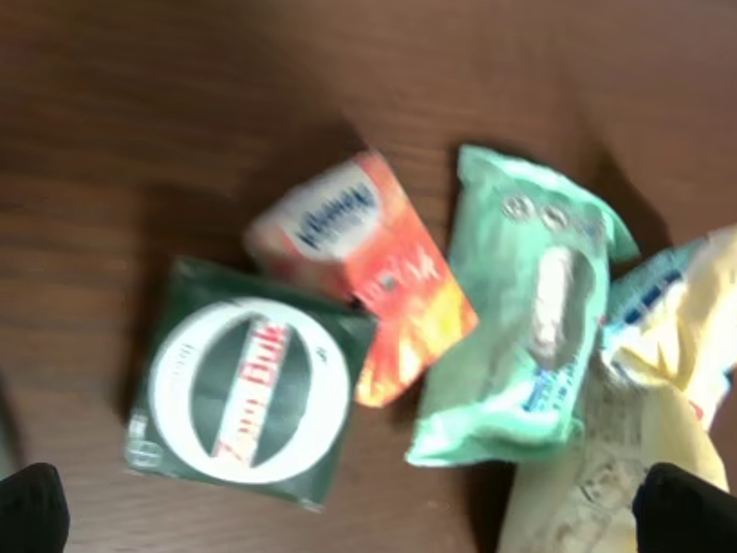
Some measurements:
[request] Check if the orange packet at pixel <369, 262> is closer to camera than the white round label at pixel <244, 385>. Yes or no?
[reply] No.
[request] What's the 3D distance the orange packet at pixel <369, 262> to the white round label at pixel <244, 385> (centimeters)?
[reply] 5.7 cm.
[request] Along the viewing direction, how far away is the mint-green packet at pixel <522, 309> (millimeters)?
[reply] 210 mm.
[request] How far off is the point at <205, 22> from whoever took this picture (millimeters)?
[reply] 200 mm.
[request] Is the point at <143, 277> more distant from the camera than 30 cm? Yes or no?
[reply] No.
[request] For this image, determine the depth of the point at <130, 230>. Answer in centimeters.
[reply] 18.5 cm.
